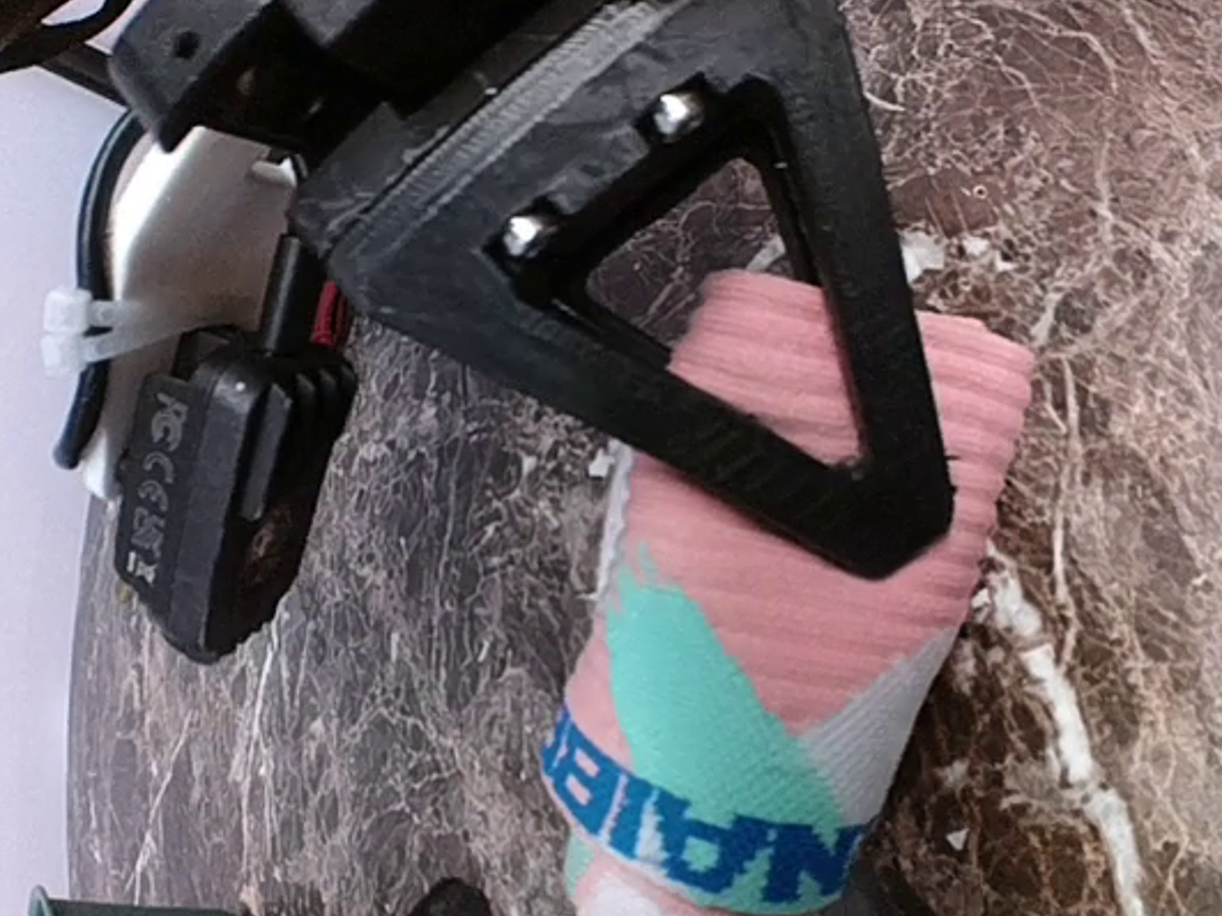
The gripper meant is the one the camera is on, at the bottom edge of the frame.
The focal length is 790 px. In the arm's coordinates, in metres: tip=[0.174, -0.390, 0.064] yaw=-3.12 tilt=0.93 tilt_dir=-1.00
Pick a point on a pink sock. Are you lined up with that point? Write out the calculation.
Pink sock: pixel (772, 663)
Going straight down, the gripper lands at: (709, 898)
Error right in the picture ≈ 0.014 m
Error up in the picture ≈ 0.033 m
Picture right, in the arm's axes = (cos(yaw), sin(yaw)) = (cos(-3.12), sin(-3.12)) = (-1.000, -0.022)
Picture up, in the arm's axes = (-sin(yaw), cos(yaw)) = (0.022, -1.000)
Move = error right × picture right + error up × picture up = 0.014 × (-1.000, -0.022) + 0.033 × (0.022, -1.000) = (-0.013, -0.033) m
Target = tip + move = (0.174, -0.390) + (-0.013, -0.033) = (0.161, -0.423) m
Length of the move = √((-0.013)² + (-0.033)²) = 0.035 m
Lined up (within 0.02 m)? 0.035 ≥ 0.02, so no
